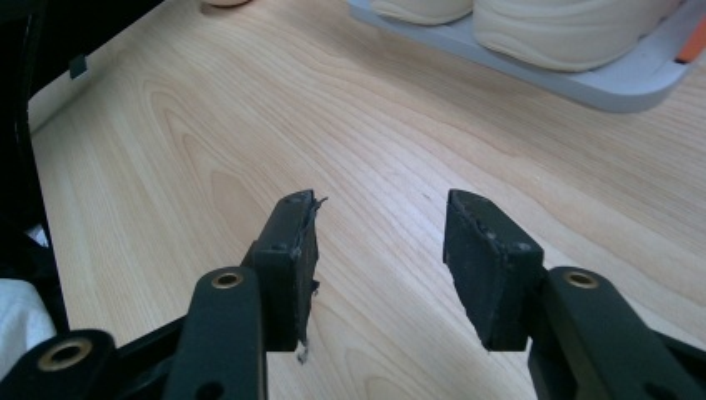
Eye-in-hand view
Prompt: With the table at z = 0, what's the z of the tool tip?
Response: 71 mm

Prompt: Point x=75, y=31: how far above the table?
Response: 16 mm

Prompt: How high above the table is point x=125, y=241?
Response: 0 mm

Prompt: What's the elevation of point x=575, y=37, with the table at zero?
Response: 37 mm

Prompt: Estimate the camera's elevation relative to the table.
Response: 167 mm

